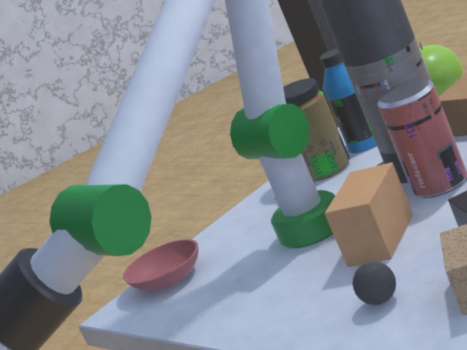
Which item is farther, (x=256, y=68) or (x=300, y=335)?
(x=256, y=68)

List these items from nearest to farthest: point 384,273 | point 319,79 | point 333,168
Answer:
point 384,273, point 333,168, point 319,79

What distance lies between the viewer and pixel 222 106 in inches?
186.90

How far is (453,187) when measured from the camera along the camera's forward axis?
142.9 cm

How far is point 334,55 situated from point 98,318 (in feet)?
1.466

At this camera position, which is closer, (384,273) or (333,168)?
(384,273)

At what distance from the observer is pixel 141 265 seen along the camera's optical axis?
1.560 m

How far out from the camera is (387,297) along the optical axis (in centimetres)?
124.3

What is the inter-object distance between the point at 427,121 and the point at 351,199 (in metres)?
0.135

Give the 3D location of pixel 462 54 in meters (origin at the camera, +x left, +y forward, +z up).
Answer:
(-0.749, 4.165, 0.394)

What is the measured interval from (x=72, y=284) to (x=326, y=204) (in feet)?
1.389

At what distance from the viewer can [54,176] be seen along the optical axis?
4824 millimetres

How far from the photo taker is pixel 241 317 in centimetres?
135.8

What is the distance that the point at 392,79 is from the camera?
57.23 inches

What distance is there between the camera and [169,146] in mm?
4568

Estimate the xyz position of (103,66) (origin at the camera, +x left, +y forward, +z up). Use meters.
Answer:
(0.501, 4.936, 0.419)

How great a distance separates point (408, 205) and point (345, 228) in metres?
0.103

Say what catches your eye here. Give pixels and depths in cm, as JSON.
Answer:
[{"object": "box", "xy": [369, 215], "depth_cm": 132.4}, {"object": "can", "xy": [422, 138], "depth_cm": 140.7}]
